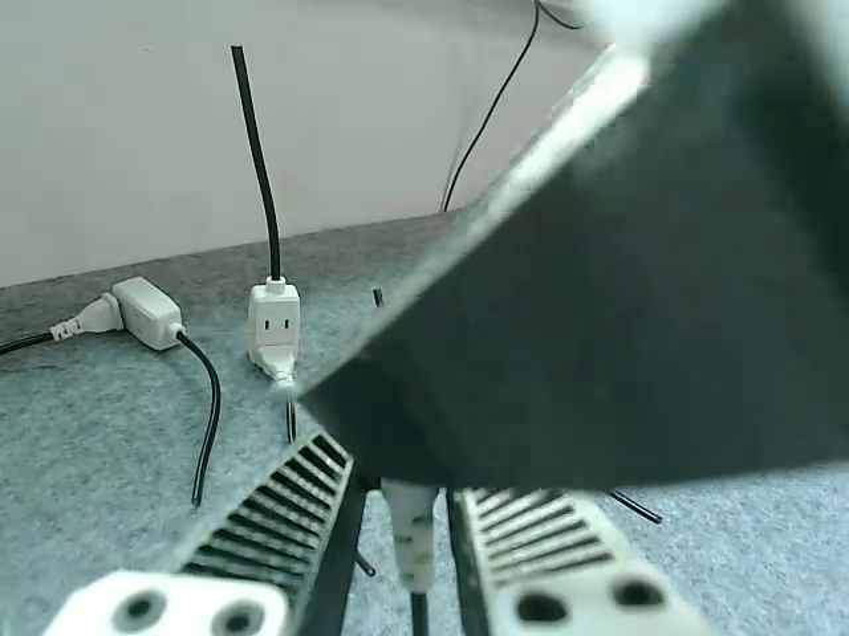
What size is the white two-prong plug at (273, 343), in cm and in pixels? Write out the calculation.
Actual size ≈ 5.9 cm
Edges: (273, 281), (273, 379)
Apparent size = 379 - 281 = 98 px
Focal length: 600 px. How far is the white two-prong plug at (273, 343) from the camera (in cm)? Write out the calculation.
Distance = focal length * actual size / apparent size = 600 * 5.9 / 98 = 36.1 cm
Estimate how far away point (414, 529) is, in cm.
11.5
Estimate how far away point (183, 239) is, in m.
0.485
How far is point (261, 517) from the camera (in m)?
0.091
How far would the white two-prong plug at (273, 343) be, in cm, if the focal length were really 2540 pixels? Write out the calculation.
Distance = focal length * actual size / apparent size = 2540 * 5.9 / 98 = 152.9 cm
